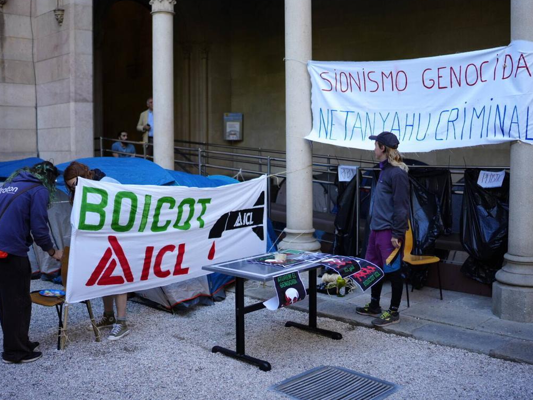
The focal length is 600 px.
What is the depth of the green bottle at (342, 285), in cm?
743.0
